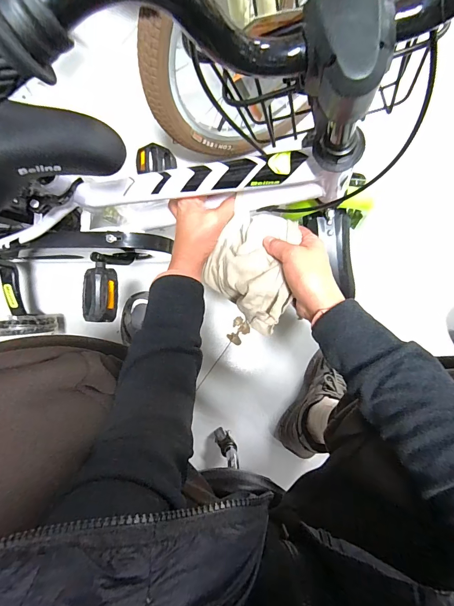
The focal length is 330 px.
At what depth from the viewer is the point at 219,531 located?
0.178m

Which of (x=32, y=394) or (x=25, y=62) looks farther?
(x=32, y=394)

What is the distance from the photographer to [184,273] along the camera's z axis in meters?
0.385

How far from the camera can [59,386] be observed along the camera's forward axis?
0.901ft

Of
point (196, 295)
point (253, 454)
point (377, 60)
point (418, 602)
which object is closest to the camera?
point (418, 602)

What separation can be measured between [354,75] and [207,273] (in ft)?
0.954

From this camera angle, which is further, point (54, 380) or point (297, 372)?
point (297, 372)

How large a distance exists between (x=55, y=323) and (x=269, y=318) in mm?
458

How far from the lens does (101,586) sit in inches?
5.54

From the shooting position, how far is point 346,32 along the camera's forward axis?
0.611ft

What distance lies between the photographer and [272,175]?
1.082ft

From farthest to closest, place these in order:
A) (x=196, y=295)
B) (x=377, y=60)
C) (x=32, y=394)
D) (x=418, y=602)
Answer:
(x=196, y=295)
(x=32, y=394)
(x=377, y=60)
(x=418, y=602)

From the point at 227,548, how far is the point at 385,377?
7.84 inches

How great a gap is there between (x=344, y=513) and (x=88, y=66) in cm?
95.1

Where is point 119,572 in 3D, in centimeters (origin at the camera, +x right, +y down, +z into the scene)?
(-4.7, 11.9, 14.5)

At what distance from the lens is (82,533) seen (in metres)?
0.161

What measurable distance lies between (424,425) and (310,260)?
0.183 m

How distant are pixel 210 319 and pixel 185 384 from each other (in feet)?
1.223

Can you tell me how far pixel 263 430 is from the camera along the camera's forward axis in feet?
2.352

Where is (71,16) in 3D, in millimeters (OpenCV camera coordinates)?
(-67, -123, 141)

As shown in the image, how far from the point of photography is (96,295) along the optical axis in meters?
0.458

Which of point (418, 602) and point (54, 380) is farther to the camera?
point (54, 380)

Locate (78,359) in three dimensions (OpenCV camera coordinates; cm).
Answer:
(-12.9, 4.9, 28.5)
